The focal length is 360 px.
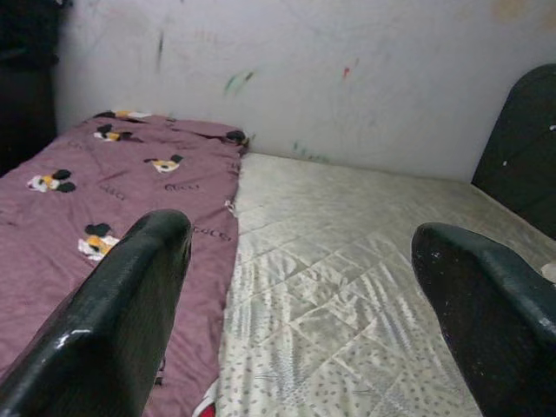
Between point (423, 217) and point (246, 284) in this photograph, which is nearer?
point (246, 284)

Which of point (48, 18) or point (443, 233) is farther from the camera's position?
point (48, 18)

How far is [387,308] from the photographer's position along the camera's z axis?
73.2cm

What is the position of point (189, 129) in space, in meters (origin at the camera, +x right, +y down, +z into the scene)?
(-0.344, -0.302, 1.360)

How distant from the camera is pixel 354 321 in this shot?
0.683 metres

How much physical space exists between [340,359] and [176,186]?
2.167 feet

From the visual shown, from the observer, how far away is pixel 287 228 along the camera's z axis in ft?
3.154

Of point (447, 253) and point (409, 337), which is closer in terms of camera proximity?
point (447, 253)

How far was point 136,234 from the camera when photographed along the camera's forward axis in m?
0.081

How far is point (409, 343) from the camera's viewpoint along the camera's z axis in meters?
0.652

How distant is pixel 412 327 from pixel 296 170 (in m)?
0.815

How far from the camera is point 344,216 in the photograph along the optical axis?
1087mm

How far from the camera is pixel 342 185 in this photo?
1.325m

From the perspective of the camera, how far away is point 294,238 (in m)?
0.920

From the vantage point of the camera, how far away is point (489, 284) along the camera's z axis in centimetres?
7.0

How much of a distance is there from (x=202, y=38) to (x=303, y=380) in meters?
1.230

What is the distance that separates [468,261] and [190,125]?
1404mm

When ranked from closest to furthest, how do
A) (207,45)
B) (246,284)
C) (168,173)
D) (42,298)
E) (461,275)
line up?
1. (461,275)
2. (42,298)
3. (246,284)
4. (168,173)
5. (207,45)

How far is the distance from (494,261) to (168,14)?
1469 mm

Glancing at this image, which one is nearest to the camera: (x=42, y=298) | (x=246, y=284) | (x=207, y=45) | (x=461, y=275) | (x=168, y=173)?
(x=461, y=275)

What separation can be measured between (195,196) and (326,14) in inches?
34.39

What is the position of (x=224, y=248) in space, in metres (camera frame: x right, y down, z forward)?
(-0.123, 0.090, 0.794)

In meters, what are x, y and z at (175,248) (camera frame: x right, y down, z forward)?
(-0.026, 0.010, 0.088)
